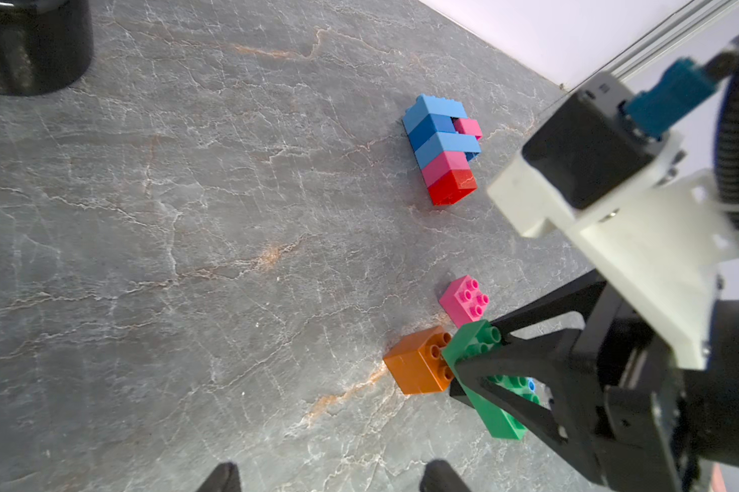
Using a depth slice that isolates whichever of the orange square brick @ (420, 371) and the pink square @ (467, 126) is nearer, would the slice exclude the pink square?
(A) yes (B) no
(A) yes
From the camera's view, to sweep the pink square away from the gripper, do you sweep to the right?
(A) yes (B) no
(A) yes
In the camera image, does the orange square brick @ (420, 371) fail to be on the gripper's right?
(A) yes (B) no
(B) no
